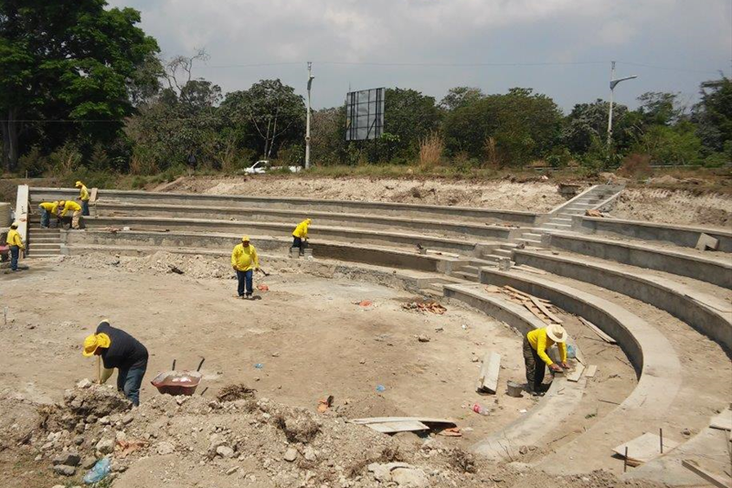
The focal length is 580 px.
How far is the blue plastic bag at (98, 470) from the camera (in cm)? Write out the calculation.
Opposite edges: (110, 458), (87, 484)
Actual span ~ 30.6 cm
Apparent span = sqrt((110 - 87)**2 + (484 - 458)**2) = 35 px
Distance from the camera = focal length * actual span / apparent span = 580 * 30.6 / 35 = 507.1 cm
